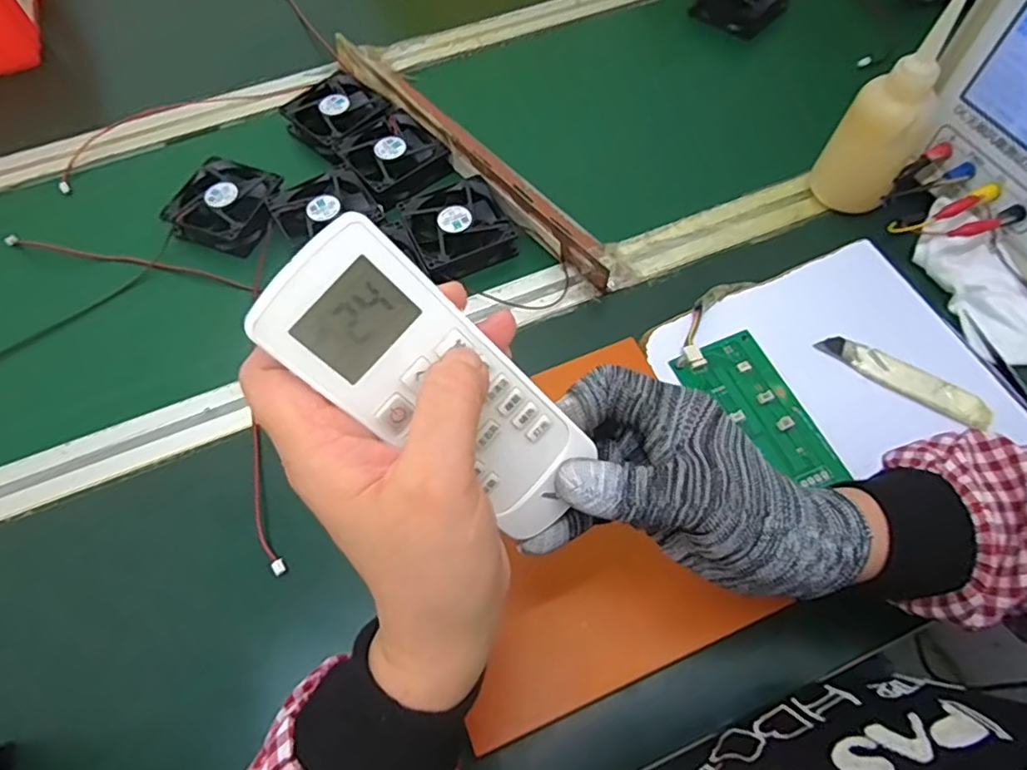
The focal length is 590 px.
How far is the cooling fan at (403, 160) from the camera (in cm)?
55.0
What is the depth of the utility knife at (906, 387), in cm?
41.3
